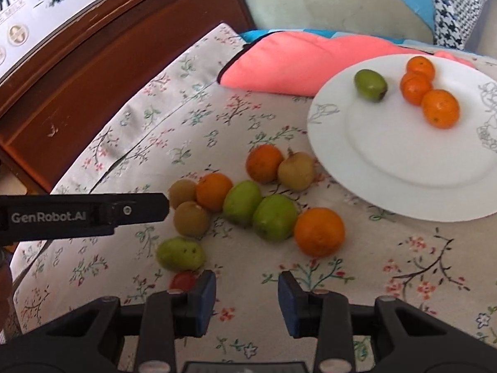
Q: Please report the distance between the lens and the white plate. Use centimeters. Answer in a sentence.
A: The picture puts the white plate at a depth of 18.3 cm.
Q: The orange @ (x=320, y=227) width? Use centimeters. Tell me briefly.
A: The orange @ (x=320, y=227) measures 3.2 cm across.
